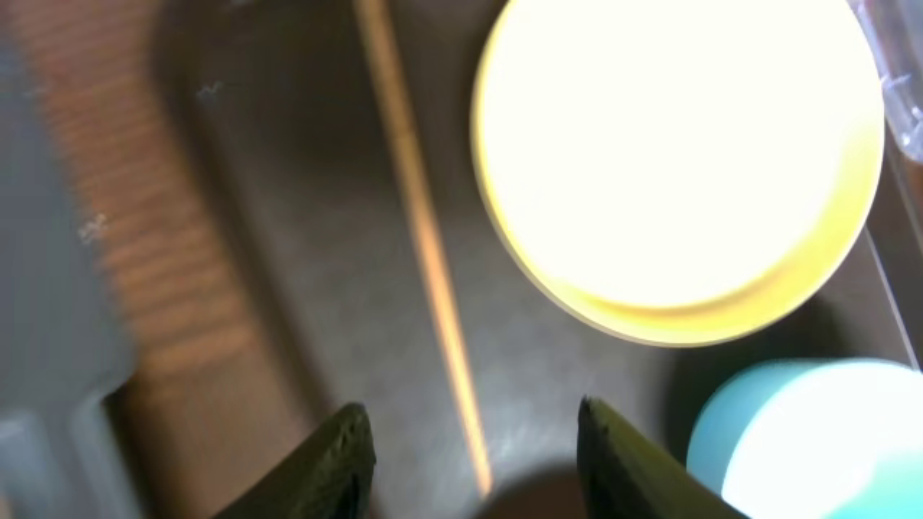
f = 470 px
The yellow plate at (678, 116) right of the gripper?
Yep.
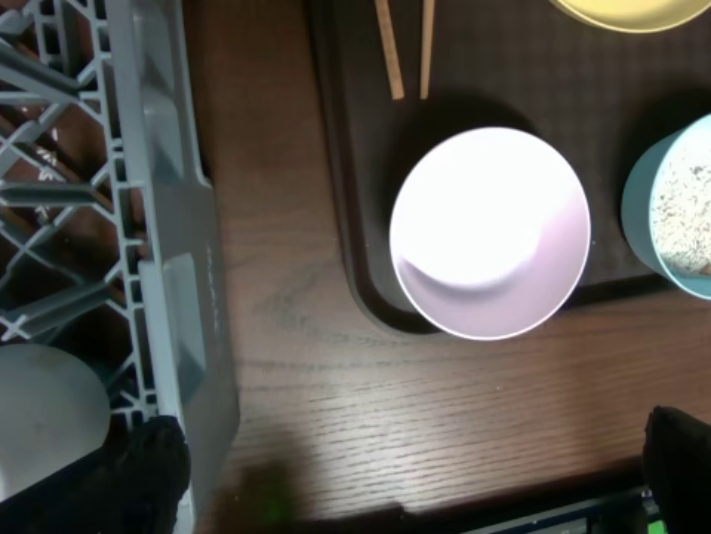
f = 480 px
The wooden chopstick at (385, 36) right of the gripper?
Nope.
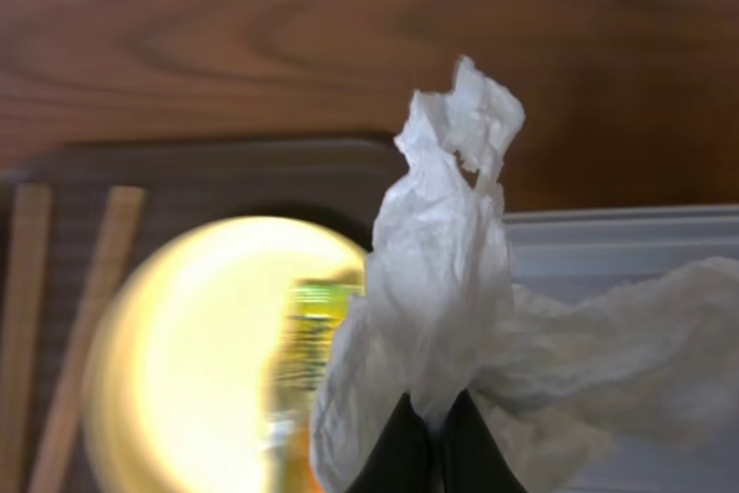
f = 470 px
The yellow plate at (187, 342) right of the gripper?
Nope.
